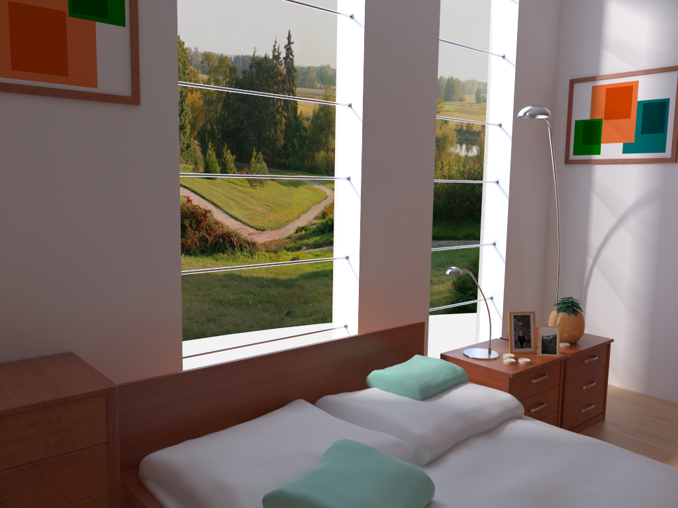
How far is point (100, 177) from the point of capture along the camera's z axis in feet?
6.36

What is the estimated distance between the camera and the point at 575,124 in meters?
3.61

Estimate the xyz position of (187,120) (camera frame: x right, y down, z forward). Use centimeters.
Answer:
(-112, -98, 432)

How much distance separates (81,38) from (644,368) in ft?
10.8

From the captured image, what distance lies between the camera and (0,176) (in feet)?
5.75

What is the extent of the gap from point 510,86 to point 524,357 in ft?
5.44

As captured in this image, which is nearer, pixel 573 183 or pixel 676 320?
pixel 676 320

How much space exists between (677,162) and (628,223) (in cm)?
42

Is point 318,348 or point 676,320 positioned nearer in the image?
point 318,348

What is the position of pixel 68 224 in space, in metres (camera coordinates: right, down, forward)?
(-0.87, -0.09, 1.89)

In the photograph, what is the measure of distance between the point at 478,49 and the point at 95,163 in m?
2.25

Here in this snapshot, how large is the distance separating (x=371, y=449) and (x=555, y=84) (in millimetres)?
2880

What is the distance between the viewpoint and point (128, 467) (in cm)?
184

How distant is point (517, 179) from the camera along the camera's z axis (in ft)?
11.6

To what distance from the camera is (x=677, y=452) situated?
266 cm

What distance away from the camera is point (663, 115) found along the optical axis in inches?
127

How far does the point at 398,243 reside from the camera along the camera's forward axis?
291 centimetres

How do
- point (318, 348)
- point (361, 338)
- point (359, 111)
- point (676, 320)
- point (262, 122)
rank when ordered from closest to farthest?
point (318, 348) → point (361, 338) → point (359, 111) → point (676, 320) → point (262, 122)

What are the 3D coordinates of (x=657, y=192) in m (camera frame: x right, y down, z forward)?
(1.78, -0.34, 3.29)

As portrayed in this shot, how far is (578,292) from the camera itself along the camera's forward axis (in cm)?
368

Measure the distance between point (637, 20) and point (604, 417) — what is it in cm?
220

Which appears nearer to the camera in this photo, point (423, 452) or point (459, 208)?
point (423, 452)

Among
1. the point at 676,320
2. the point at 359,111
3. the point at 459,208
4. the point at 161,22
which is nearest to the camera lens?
the point at 161,22
